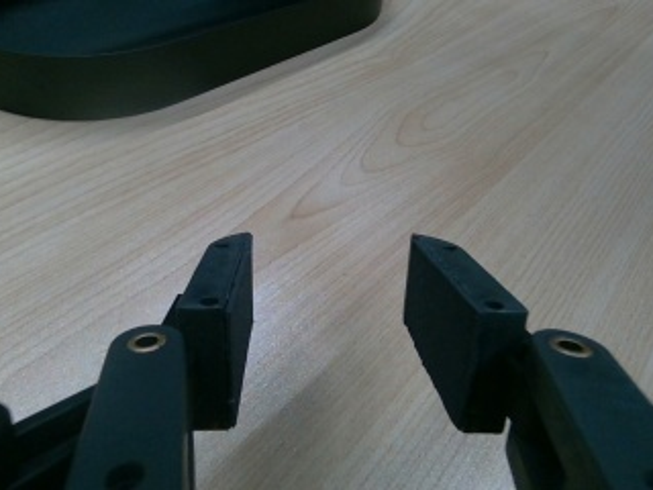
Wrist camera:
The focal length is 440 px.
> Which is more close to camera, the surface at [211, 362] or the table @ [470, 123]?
surface at [211, 362]
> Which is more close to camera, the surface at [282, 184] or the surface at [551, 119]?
surface at [282, 184]
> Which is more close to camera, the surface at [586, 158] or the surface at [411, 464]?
surface at [411, 464]
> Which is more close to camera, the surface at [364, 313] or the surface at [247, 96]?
surface at [364, 313]
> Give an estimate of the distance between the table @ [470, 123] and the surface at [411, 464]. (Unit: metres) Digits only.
0.180
